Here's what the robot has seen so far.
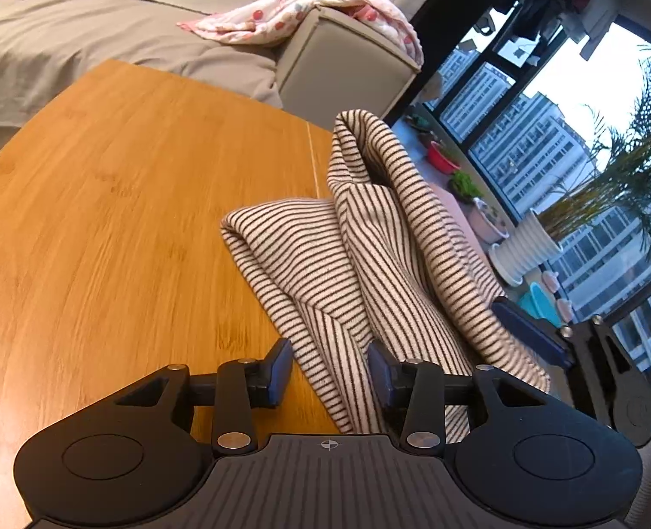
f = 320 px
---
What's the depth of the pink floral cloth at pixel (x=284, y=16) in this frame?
about 56.5 centimeters

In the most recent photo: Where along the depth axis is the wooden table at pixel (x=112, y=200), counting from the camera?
about 16.3 centimeters

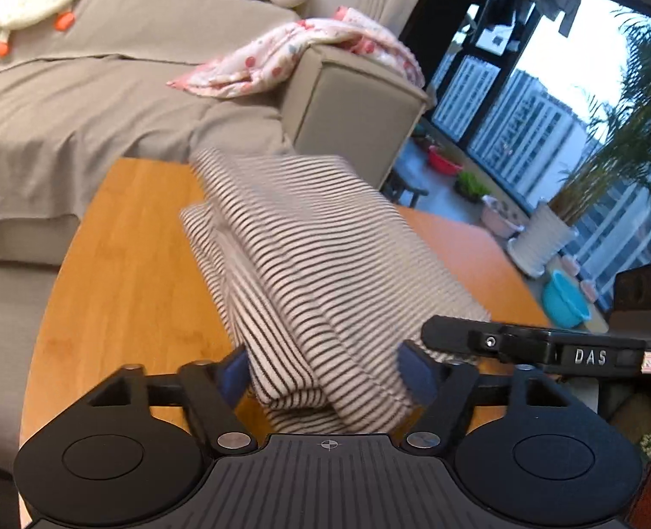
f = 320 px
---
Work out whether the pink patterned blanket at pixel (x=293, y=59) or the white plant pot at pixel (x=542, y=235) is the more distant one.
the white plant pot

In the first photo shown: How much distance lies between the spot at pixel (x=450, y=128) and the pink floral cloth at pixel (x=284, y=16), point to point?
about 276.7 centimeters

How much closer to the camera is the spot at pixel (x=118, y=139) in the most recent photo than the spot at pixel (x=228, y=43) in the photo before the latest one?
14.2 centimeters

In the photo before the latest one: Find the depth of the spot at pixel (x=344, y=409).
about 14.9 centimeters

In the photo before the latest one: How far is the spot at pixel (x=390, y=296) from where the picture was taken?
about 14.6 centimeters

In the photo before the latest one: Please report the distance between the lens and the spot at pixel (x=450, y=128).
about 284.6 centimeters

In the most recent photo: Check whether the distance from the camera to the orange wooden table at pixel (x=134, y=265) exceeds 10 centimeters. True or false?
true

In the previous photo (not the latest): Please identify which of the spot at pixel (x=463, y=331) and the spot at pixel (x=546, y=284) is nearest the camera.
the spot at pixel (x=463, y=331)

